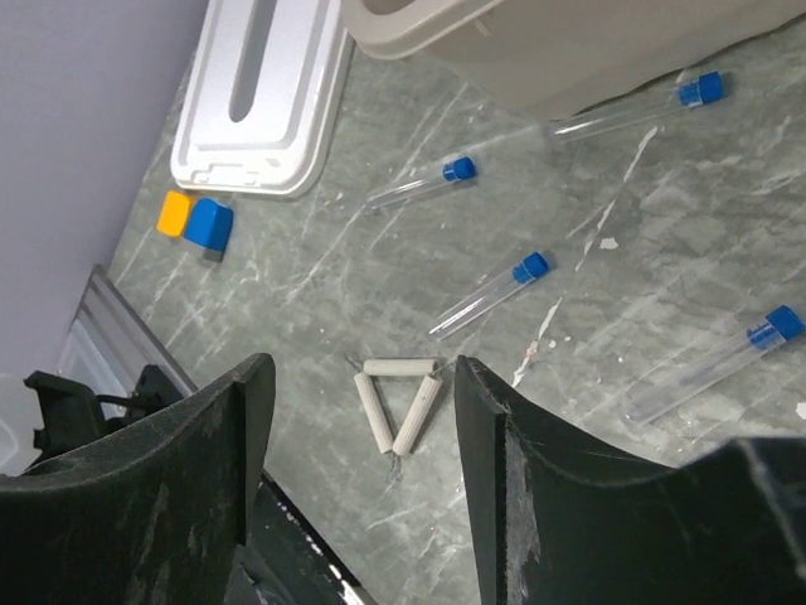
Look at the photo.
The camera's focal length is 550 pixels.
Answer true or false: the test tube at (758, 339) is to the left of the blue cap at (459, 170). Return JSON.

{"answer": "false"}

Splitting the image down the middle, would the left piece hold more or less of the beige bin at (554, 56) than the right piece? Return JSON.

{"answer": "less"}

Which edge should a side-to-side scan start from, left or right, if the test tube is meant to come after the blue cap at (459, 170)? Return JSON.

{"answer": "left"}

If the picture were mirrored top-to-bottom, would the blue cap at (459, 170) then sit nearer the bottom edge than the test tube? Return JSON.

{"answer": "yes"}

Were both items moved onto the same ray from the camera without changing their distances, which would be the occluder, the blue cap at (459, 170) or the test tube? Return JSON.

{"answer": "the test tube"}

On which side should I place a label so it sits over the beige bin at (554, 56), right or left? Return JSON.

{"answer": "right"}

